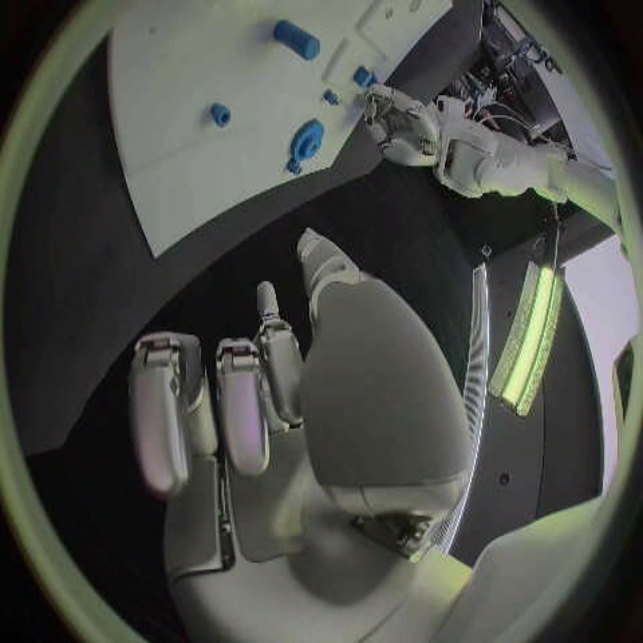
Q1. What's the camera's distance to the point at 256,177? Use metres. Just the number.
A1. 0.22

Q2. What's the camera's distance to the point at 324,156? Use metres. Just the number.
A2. 0.32

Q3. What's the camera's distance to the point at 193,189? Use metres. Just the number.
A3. 0.15

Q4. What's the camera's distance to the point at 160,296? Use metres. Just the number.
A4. 0.23

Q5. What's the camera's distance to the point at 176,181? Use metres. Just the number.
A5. 0.12

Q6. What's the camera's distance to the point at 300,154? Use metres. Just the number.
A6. 0.24

